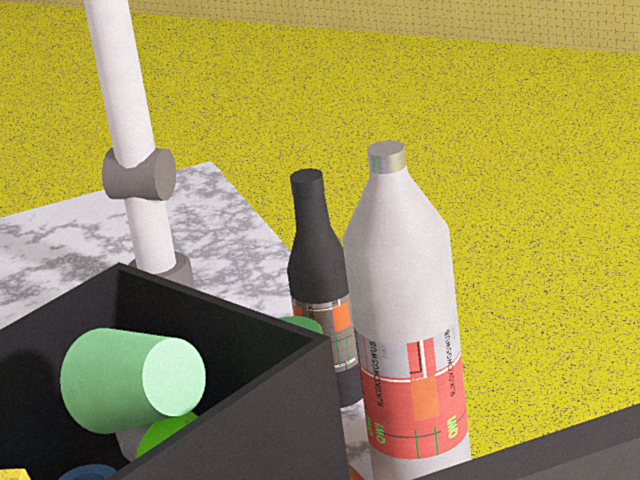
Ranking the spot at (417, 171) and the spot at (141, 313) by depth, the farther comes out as the spot at (417, 171).
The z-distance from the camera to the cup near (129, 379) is 1.30 meters.
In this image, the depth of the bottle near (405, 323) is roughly 1.35 meters.
